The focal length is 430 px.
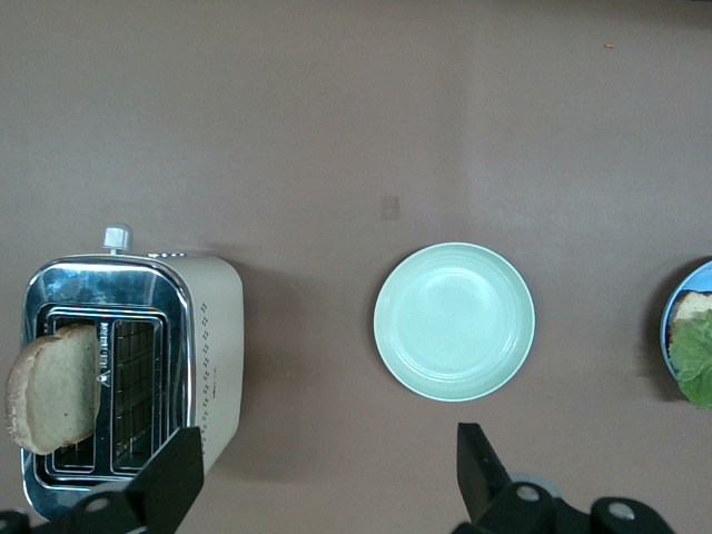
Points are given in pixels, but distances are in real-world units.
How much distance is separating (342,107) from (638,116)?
376 mm

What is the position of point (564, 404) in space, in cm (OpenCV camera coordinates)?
(26.9, 17.4, 56.2)

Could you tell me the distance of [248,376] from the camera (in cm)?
56.1

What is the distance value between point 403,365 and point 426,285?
10.5 centimetres

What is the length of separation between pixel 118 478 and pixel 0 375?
311 mm

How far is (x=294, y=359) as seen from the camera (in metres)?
0.56

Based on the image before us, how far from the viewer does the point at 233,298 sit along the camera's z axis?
0.50 m

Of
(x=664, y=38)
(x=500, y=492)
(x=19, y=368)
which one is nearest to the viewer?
(x=500, y=492)

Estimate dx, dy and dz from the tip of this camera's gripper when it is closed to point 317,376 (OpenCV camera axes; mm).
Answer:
(-44, 74, 397)

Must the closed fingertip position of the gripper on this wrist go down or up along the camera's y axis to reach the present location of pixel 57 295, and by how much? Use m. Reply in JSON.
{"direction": "up", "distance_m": 0.042}

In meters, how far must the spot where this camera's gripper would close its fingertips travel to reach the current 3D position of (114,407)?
0.31

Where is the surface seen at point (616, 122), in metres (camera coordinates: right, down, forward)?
(0.327, -0.189, 0.544)

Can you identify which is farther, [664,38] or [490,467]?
[664,38]

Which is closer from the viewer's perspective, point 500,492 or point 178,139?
point 500,492

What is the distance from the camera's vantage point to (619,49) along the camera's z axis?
21.22 inches

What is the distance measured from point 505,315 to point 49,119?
63.1cm

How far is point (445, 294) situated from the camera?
0.55m

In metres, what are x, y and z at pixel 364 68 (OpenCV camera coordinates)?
(0.006, -0.256, 0.541)

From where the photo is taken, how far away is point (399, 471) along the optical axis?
567 mm

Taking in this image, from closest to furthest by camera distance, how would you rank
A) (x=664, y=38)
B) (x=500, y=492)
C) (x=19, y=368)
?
(x=500, y=492) → (x=19, y=368) → (x=664, y=38)

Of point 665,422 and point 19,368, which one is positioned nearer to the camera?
point 19,368

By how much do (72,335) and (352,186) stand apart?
34.0cm

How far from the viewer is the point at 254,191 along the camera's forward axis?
0.55 meters

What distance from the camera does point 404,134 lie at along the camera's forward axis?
545 mm

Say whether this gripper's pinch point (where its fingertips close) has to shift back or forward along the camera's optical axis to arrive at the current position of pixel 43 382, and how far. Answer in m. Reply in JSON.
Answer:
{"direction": "forward", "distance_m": 0.184}

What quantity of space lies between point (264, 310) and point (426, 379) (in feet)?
0.74

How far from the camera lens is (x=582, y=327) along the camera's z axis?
55.7 centimetres
